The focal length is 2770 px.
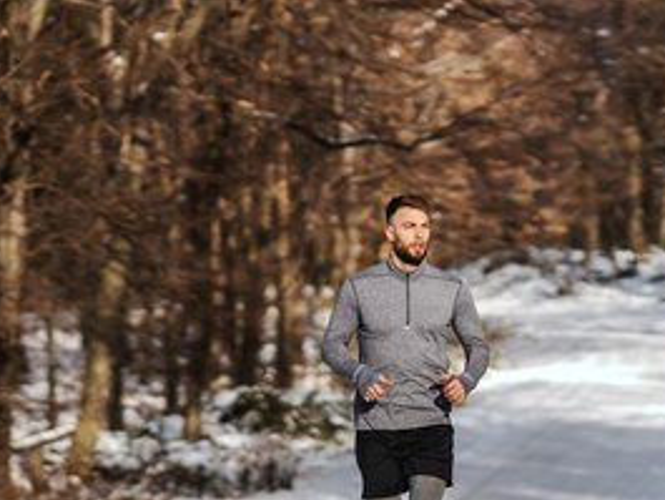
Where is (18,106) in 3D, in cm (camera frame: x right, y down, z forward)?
(-312, -142, 2768)

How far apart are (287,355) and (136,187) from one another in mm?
21580

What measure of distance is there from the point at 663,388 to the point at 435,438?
1749 inches

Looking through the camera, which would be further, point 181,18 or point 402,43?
point 402,43

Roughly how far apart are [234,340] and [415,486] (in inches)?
1257

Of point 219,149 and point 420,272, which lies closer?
point 420,272

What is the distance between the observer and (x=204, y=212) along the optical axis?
36740 millimetres

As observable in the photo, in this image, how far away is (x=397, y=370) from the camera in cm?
1335

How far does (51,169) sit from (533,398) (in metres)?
25.8

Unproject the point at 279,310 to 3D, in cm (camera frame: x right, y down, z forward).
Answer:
(-102, 117, 5362)

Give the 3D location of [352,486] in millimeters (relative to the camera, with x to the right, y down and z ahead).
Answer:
(255, 2995, 35105)

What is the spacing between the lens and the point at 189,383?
42075 millimetres

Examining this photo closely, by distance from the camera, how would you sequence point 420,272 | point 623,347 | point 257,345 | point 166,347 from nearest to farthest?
point 420,272
point 166,347
point 257,345
point 623,347

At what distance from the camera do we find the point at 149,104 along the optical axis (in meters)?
32.6

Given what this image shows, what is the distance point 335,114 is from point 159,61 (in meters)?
6.75

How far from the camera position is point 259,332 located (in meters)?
51.2

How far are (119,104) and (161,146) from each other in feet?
13.8

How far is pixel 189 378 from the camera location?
137ft

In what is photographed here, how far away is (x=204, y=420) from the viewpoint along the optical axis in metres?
48.6

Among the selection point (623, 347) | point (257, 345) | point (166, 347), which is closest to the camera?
point (166, 347)

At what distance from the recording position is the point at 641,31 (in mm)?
74147

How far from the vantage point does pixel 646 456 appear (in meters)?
37.8
